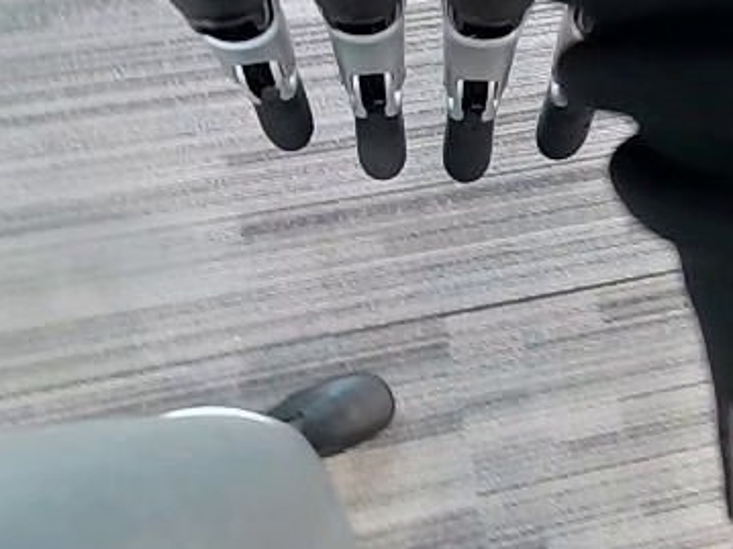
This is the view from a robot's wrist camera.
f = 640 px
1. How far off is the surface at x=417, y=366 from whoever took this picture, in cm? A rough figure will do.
~56 cm
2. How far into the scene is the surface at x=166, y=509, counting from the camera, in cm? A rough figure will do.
~17 cm
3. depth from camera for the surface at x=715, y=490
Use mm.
~572 mm
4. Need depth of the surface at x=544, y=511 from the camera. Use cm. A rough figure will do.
~57 cm
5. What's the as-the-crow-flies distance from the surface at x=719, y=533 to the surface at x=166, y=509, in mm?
~584 mm
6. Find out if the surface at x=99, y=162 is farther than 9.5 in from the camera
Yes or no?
yes
